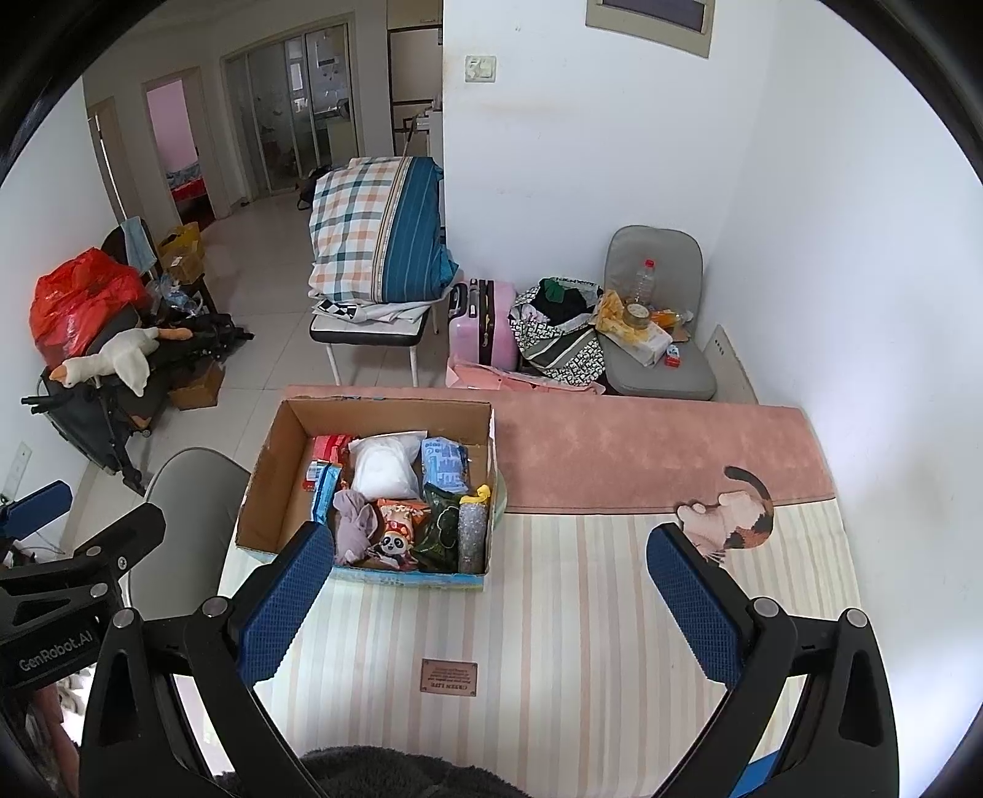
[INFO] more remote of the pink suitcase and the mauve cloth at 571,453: The pink suitcase
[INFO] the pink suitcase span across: 19.1 cm
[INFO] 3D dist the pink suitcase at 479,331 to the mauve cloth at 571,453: 67.6 cm
